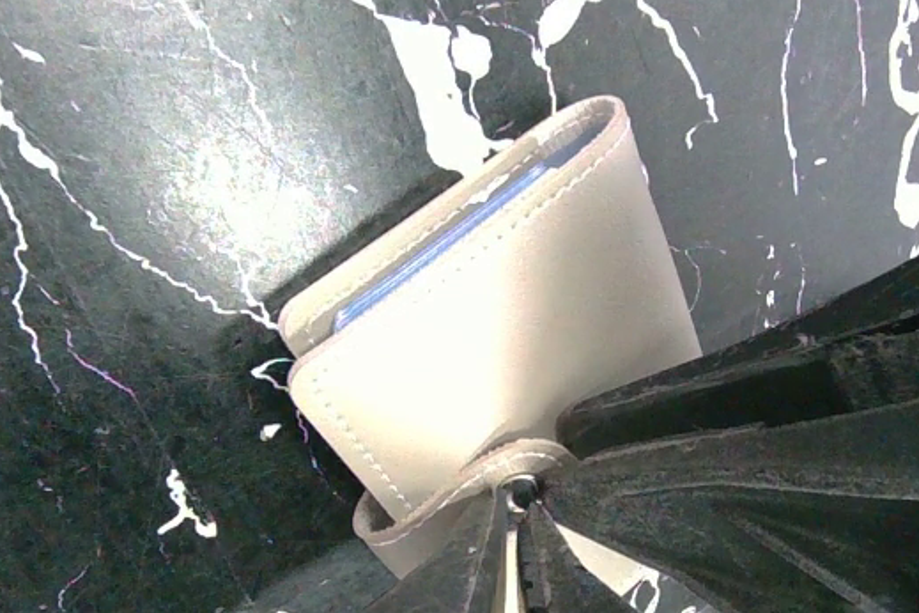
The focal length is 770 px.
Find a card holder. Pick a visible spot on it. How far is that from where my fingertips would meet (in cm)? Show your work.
Where the fingertips would meet: at (507, 513), depth ≈ 14.9 cm
Card holder: at (503, 309), depth ≈ 13.4 cm
Forward = object depth - fingertip depth = 13.4 - 14.9 = -1.5 cm
Right of the fingertips ≈ 0.0 cm
Down from the fingertips ≈ -3.7 cm
Total distance = sqrt(forward^2 + right^2 + down^2) = sqrt((-1.5)^2 + 0.0^2 + (-3.7)^2) = 4.0 cm
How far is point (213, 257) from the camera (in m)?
0.118
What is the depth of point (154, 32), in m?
0.102
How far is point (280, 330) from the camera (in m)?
0.128
